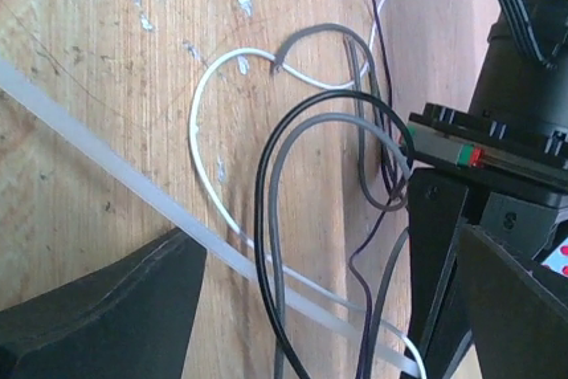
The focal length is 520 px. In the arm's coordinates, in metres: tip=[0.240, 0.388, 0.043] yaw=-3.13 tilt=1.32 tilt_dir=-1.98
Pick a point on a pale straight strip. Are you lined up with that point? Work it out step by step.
Pale straight strip: at (224, 251)
Going straight down, the gripper lands at: (227, 243)
Error right in the picture ≈ 0.000 m
Error up in the picture ≈ -0.003 m
Picture right, in the arm's axes = (cos(yaw), sin(yaw)) = (cos(-3.13), sin(-3.13)) = (-1.000, -0.012)
Picture up, in the arm's axes = (-sin(yaw), cos(yaw)) = (0.012, -1.000)
Move = error right · picture right + error up · picture up = 0.000 · (-1.000, -0.012) + (-0.003) · (0.012, -1.000) = (0.000, 0.003) m
Goal = tip + move = (0.240, 0.388) + (0.000, 0.003) = (0.240, 0.391) m
Length of the move = √(0.000² + 0.003²) = 0.003 m
Lined up (within 0.02 m)? 0.003 < 0.02, so yes
